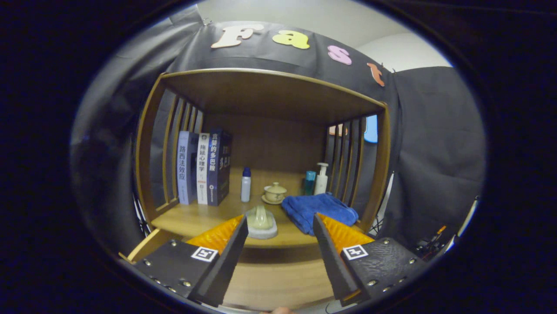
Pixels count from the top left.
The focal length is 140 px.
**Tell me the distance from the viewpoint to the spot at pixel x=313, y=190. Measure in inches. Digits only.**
21.9

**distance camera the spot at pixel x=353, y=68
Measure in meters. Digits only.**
0.664

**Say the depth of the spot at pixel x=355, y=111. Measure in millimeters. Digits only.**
363

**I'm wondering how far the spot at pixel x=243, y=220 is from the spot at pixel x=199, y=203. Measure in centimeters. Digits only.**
35.9

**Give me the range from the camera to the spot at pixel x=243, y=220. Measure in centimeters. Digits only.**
12.9

